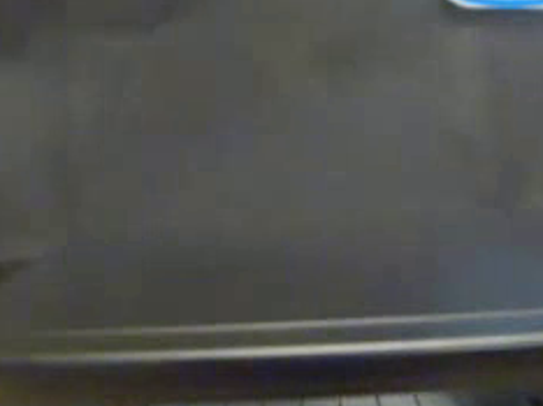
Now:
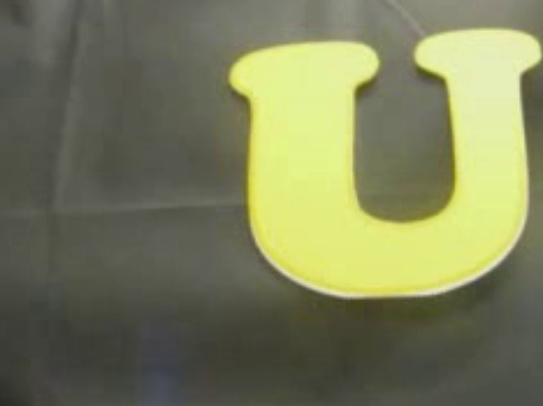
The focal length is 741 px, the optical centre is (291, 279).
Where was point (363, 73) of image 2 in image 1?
out of view
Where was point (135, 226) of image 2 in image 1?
out of view
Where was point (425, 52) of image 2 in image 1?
out of view
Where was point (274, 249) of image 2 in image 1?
out of view
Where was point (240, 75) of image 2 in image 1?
out of view
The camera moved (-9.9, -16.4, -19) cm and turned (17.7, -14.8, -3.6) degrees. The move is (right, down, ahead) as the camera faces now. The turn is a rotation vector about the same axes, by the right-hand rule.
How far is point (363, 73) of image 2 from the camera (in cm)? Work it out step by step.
Same point in image 1: out of view, so can't triangulate
Depth ≈ 82.2 cm
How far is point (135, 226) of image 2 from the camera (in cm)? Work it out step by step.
Same point in image 1: out of view, so can't triangulate
Depth ≈ 83.6 cm
